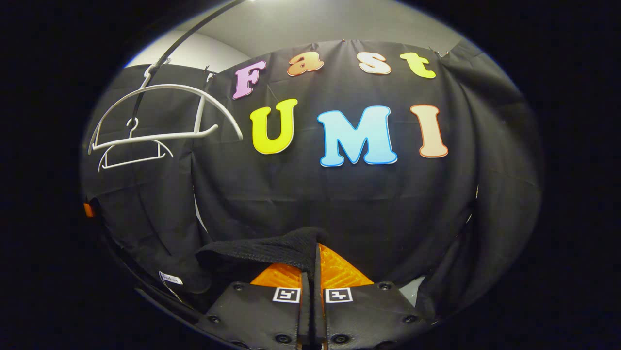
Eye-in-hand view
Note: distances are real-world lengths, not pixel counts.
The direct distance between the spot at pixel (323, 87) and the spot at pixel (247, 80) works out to 563 millimetres.
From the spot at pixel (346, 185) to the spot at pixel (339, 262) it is 569 millimetres.
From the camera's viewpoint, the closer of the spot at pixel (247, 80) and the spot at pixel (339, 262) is the spot at pixel (339, 262).
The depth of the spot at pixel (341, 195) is 665 millimetres.
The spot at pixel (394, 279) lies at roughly 675 millimetres from the camera.
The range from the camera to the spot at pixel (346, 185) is 656 millimetres.
